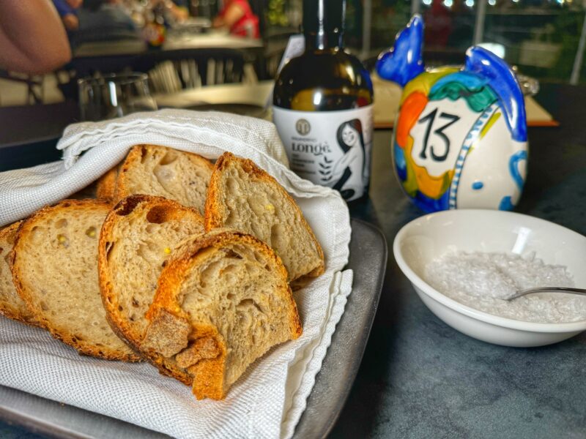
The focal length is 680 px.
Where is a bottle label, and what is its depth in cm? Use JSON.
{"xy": [329, 146], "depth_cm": 55.2}
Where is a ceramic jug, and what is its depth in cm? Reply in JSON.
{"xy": [456, 128], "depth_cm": 53.6}
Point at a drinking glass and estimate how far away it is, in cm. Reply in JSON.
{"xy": [114, 96], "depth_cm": 62.3}
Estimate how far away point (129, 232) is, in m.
0.429
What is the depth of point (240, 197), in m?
0.464
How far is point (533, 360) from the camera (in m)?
0.427
